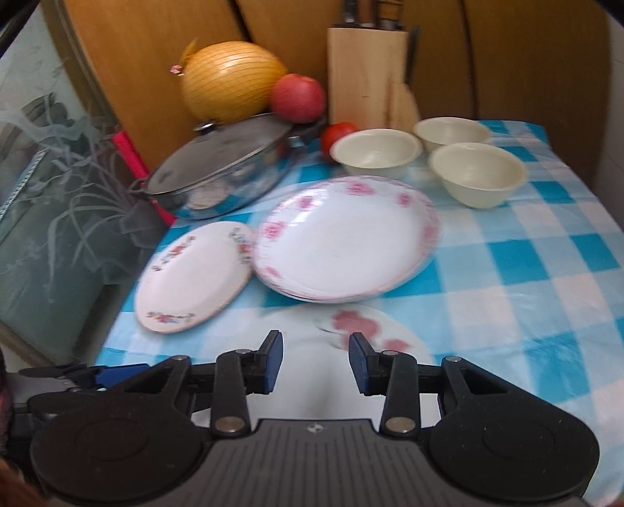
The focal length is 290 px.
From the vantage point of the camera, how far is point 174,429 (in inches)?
1.98

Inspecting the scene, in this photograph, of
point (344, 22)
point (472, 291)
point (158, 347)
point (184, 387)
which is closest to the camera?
point (184, 387)

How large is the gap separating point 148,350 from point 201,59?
15.85 inches

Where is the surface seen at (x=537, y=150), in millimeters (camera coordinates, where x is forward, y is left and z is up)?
(350, -375, 204)

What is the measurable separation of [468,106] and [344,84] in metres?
0.254

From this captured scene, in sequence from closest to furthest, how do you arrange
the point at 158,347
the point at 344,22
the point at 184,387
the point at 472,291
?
the point at 184,387, the point at 472,291, the point at 158,347, the point at 344,22

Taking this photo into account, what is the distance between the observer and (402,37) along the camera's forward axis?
0.293 m

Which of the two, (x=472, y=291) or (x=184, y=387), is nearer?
(x=184, y=387)

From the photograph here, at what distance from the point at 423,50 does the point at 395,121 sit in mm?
164

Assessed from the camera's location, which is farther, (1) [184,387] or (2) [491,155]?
(2) [491,155]

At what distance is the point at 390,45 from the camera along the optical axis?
0.307 m

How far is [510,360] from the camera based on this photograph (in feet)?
0.571

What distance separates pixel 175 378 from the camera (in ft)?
0.241

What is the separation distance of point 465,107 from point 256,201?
0.428 meters

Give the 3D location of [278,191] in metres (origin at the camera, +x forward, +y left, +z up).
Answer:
(0.424, 0.054, 0.121)

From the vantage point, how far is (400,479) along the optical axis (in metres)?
0.040

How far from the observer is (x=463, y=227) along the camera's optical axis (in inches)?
10.95

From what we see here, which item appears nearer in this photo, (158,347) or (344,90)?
(158,347)

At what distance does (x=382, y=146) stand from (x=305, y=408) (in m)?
0.354

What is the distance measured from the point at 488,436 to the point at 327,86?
541mm

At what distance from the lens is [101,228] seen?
0.649 m

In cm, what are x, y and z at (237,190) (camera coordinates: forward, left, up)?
(37.0, 10.3, 10.9)

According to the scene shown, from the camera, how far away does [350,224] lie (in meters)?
0.312
